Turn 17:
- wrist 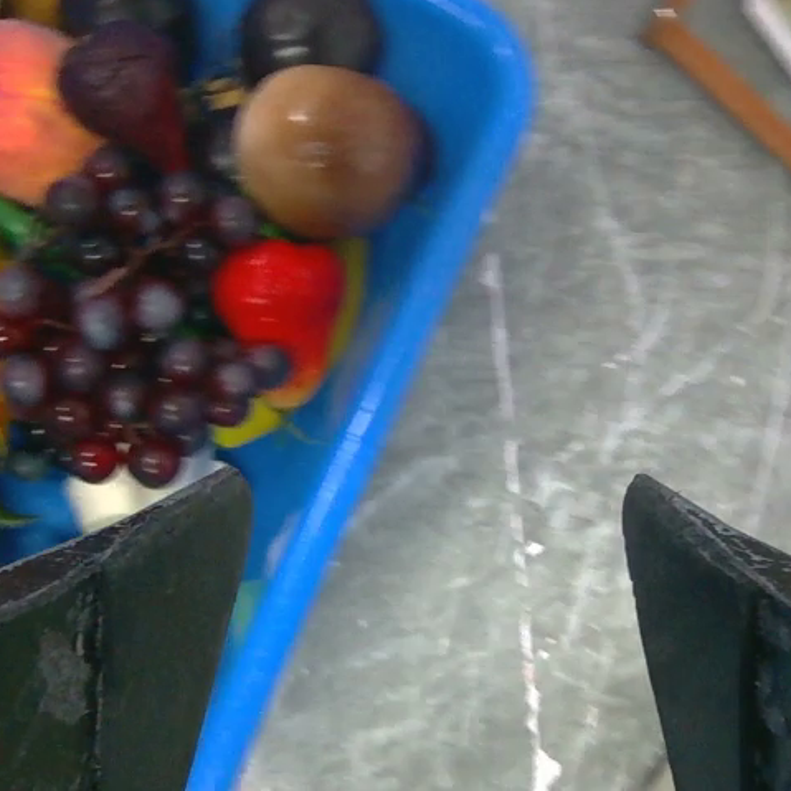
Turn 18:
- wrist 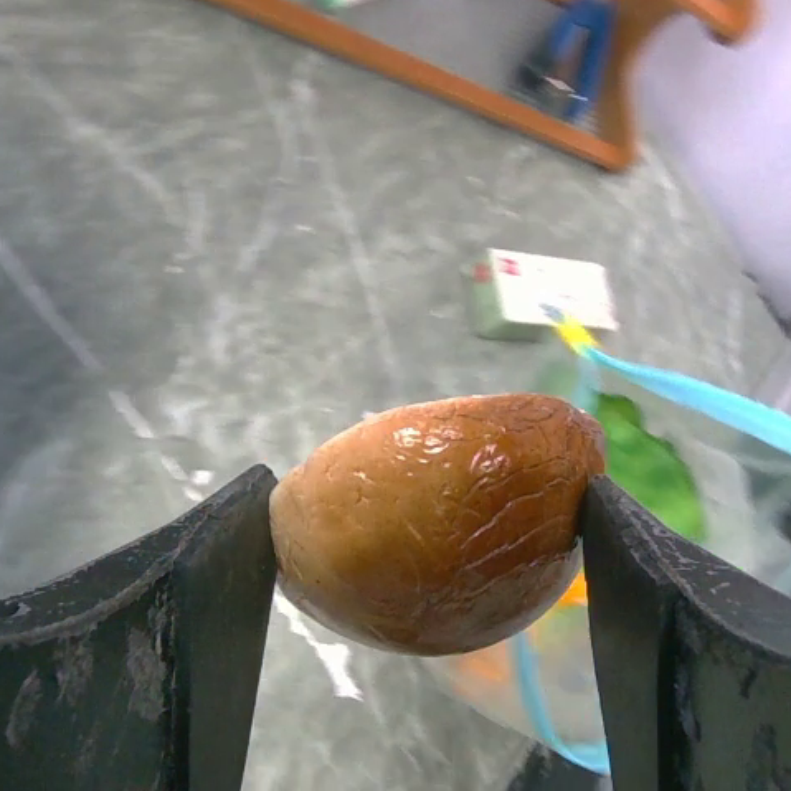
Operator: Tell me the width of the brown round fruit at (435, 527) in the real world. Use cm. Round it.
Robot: ~6 centimetres.
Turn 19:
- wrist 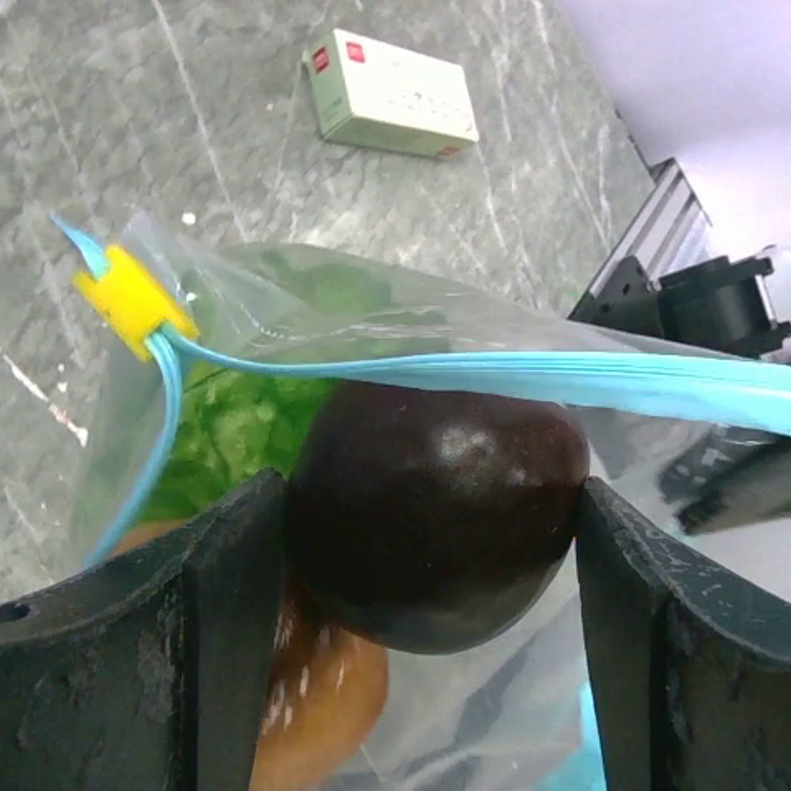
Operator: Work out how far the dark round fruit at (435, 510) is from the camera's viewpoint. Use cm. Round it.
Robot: ~12 centimetres.
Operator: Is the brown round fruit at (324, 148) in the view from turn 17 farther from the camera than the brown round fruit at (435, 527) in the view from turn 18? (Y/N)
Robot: Y.
